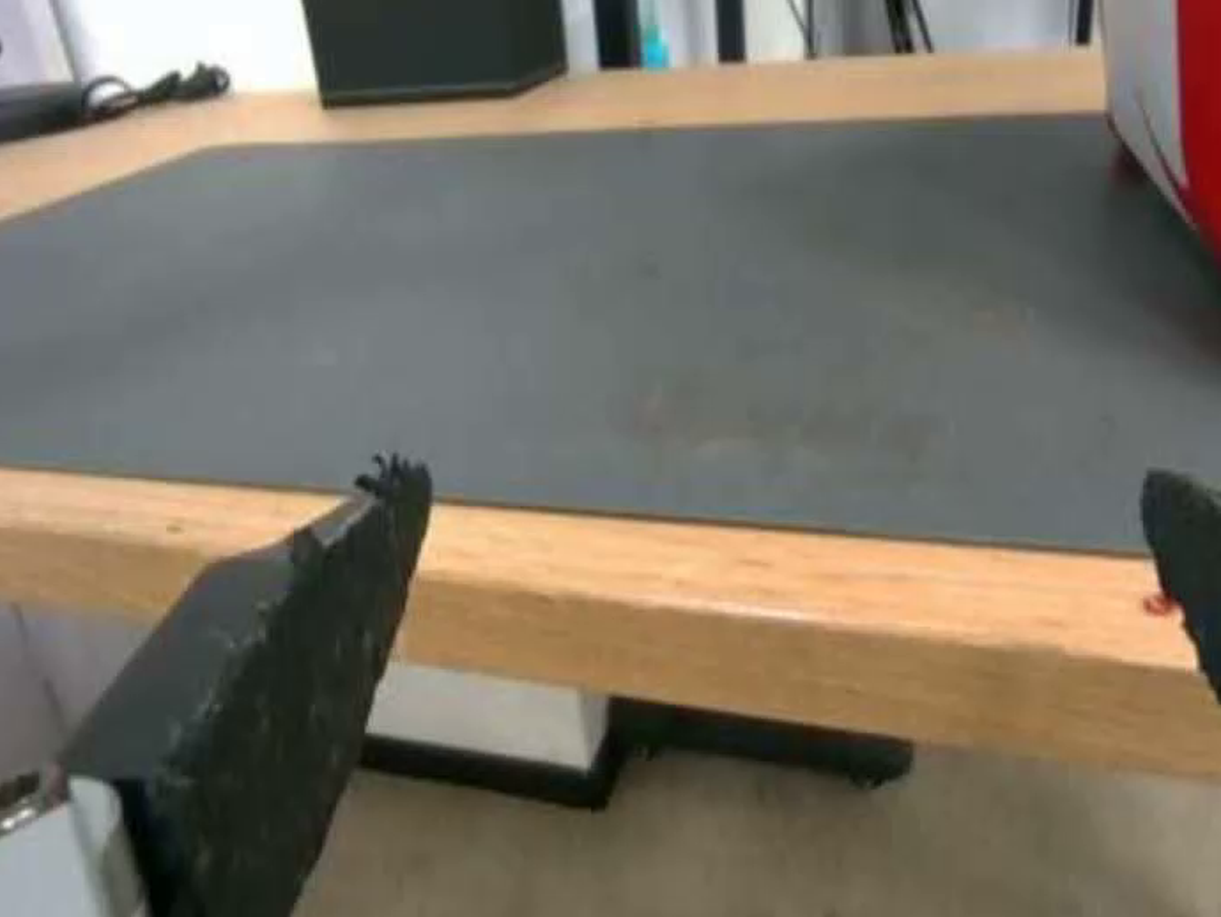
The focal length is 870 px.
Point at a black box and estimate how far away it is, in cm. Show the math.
Location: (455, 20)
Edges: (309, 38), (561, 10)
Apparent size = √((561 − 309)² + (38 − 10)²) = 254 px
Real size ≈ 22.6 cm
Depth = focal length × real size ÷ apparent size = 870 × 22.6 ÷ 254 = 77.4 cm
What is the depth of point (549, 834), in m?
1.240
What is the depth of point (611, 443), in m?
0.276
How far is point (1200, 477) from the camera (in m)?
0.228
